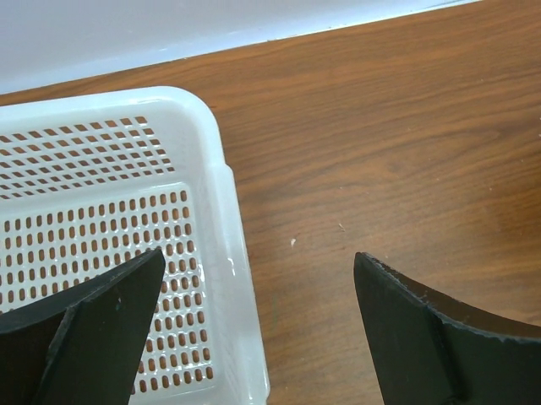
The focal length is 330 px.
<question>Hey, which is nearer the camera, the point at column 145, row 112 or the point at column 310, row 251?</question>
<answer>point at column 145, row 112</answer>
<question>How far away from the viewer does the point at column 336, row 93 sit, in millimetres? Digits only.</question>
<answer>333</answer>
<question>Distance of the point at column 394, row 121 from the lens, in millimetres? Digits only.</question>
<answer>330</answer>
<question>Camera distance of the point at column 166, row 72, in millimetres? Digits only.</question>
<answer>331</answer>
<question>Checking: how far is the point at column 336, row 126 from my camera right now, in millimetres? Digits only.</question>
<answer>327</answer>
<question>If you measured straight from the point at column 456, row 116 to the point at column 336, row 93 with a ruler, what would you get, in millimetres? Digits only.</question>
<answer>125</answer>
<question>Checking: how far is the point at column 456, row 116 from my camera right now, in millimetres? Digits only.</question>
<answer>333</answer>
